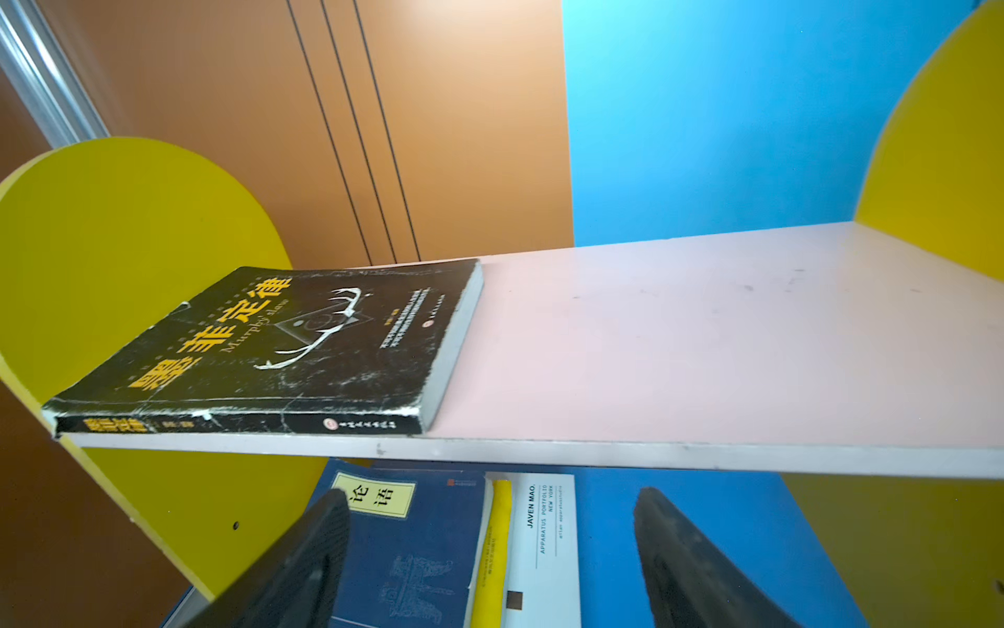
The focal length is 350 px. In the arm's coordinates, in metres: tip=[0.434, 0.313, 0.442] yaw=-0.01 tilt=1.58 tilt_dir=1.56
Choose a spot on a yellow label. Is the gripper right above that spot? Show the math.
Yellow label: pixel (378, 498)
Spot straight below the gripper: (501, 562)
Offset right in the image ≈ -0.149 m
Offset up in the image ≈ 0.175 m
Image right, in the arm's axes = (cos(yaw), sin(yaw)) = (cos(-0.01), sin(-0.01)) = (1.000, -0.010)
Image up, in the arm's axes = (-sin(yaw), cos(yaw)) = (0.010, 1.000)
Move = offset right × image right + offset up × image up = -0.149 × (1.000, -0.010) + 0.175 × (0.010, 1.000) = (-0.147, 0.176) m
New position = tip + move = (0.434, 0.313) + (-0.147, 0.176) = (0.287, 0.489) m
Length of the move = √((-0.147)² + 0.176²) = 0.229 m
Lined up (within 0.02 m)? 0.229 ≥ 0.02, so no
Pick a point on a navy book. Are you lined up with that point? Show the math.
Navy book: pixel (420, 513)
Spot straight below the gripper: (501, 562)
Offset right in the image ≈ -0.103 m
Offset up in the image ≈ 0.154 m
Image right, in the arm's axes = (cos(yaw), sin(yaw)) = (cos(-0.01), sin(-0.01)) = (1.000, -0.010)
Image up, in the arm's axes = (-sin(yaw), cos(yaw)) = (0.010, 1.000)
Move = offset right × image right + offset up × image up = -0.103 × (1.000, -0.010) + 0.154 × (0.010, 1.000) = (-0.101, 0.155) m
New position = tip + move = (0.434, 0.313) + (-0.101, 0.155) = (0.333, 0.468) m
Length of the move = √((-0.101)² + 0.155²) = 0.185 m
Lined up (within 0.02 m)? 0.185 ≥ 0.02, so no
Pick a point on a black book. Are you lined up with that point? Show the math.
Black book: pixel (291, 351)
Spot straight below the gripper: (501, 562)
Offset right in the image ≈ -0.106 m
Offset up in the image ≈ 0.097 m
Image right, in the arm's axes = (cos(yaw), sin(yaw)) = (cos(-0.01), sin(-0.01)) = (1.000, -0.010)
Image up, in the arm's axes = (-sin(yaw), cos(yaw)) = (0.010, 1.000)
Move = offset right × image right + offset up × image up = -0.106 × (1.000, -0.010) + 0.097 × (0.010, 1.000) = (-0.105, 0.098) m
New position = tip + move = (0.434, 0.313) + (-0.105, 0.098) = (0.329, 0.411) m
Length of the move = √((-0.105)² + 0.098²) = 0.144 m
Lined up (within 0.02 m)? 0.144 ≥ 0.02, so no
